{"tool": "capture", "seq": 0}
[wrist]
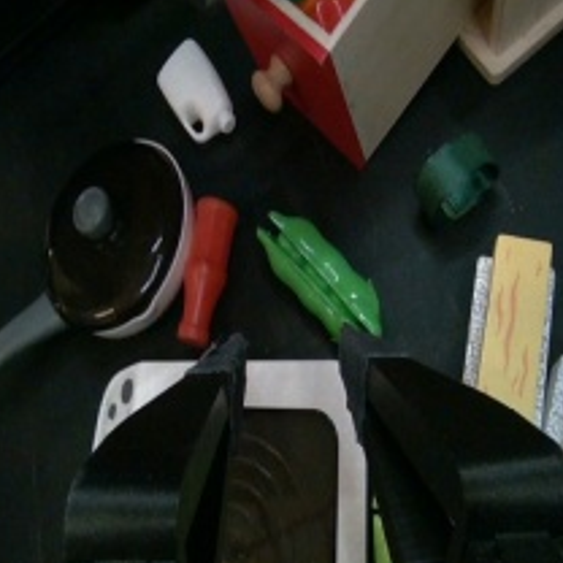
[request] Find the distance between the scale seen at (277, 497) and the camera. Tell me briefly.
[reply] Close to 247 millimeters.
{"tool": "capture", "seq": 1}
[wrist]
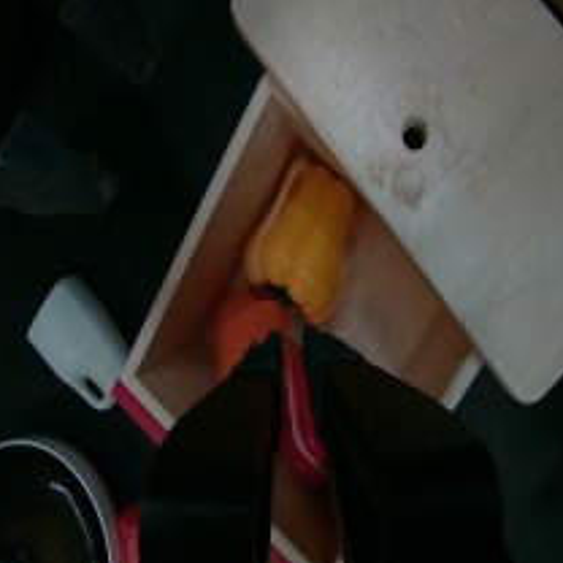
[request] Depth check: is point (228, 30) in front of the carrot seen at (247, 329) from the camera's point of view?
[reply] Nope
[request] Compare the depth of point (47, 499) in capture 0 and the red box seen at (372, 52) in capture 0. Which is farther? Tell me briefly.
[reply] Point (47, 499) in capture 0 is more distant.
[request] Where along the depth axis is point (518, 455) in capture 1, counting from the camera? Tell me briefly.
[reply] Close to 245 millimeters.
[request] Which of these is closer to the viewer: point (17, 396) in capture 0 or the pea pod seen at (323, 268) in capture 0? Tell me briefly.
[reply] The pea pod seen at (323, 268) in capture 0 is closer.
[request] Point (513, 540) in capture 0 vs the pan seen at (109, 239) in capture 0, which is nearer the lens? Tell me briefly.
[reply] Point (513, 540) in capture 0.
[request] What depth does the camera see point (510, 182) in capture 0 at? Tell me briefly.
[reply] 261 millimeters.
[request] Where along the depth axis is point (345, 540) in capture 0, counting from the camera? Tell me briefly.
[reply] Depth: 228 millimeters.
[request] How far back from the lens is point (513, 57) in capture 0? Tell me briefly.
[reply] Approximately 276 millimeters.
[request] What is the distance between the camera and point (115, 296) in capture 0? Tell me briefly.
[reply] 281 millimeters.
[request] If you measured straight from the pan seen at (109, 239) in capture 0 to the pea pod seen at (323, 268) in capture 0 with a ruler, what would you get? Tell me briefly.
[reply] That's roughly 149 millimeters.
